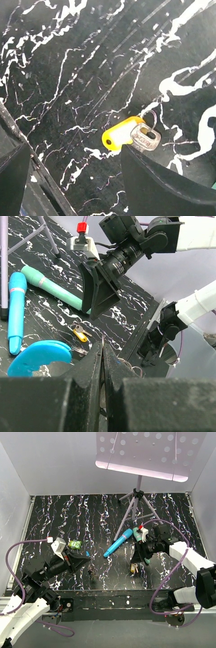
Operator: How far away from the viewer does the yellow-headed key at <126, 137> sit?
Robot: Around 0.217 meters.
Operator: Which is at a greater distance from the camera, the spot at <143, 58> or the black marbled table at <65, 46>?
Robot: The black marbled table at <65, 46>.
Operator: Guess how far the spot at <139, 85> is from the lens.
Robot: Around 0.209 meters.
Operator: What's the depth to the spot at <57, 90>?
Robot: Around 0.255 meters.
